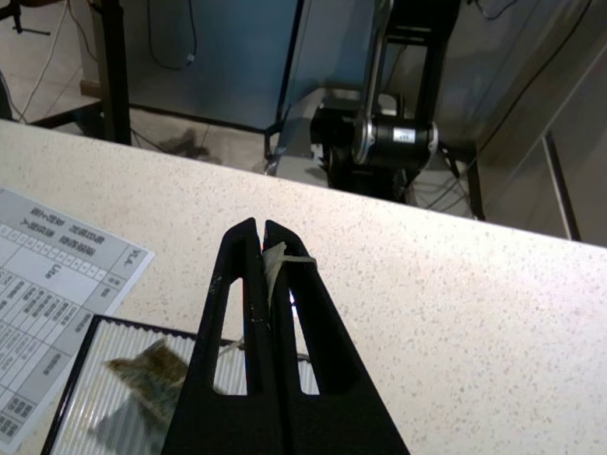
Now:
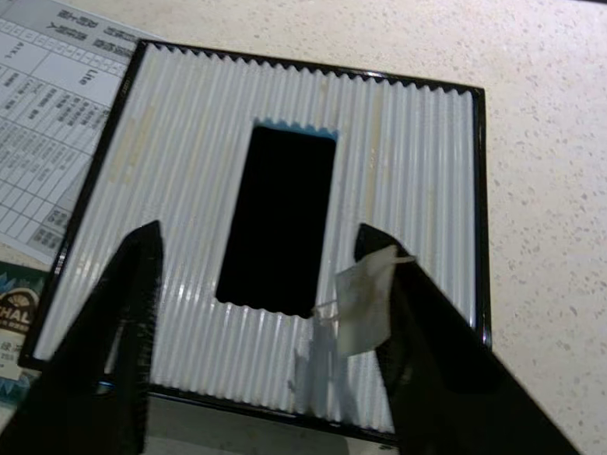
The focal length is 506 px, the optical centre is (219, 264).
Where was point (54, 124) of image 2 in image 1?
[20, 315]
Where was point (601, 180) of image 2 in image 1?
[475, 374]
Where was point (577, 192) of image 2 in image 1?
[456, 385]
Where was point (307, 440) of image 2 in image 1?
out of view
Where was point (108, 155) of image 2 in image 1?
[62, 422]
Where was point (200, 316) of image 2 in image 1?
out of view
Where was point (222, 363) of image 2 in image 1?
out of view
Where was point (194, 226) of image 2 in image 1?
out of view
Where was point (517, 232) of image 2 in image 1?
[409, 421]
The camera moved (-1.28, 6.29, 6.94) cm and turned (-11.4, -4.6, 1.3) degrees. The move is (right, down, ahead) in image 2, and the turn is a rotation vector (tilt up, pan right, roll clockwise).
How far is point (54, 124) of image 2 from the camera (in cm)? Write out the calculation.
Match in image 1: (20, 315)
Lens distortion: small
With the camera's turn undone = (20, 315) rotated by (11.4, 4.6, -1.3) degrees = (66, 218)
Disparity in y = 218 - 124 = 94 px
Pixels from centre = 218 - 264 = -46 px
Depth = (focal length * move down - pixels from centre * move ahead) / disparity = (506 * 6.29 - (-46) * 6.94) / 94 = (3182.74 - (-319.24)) / 94 = 3501.98 / 94 = 37.3 cm
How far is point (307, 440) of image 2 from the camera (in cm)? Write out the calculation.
Match in image 1: out of view, so can't triangulate
Depth by eye ≈ 27.6 cm
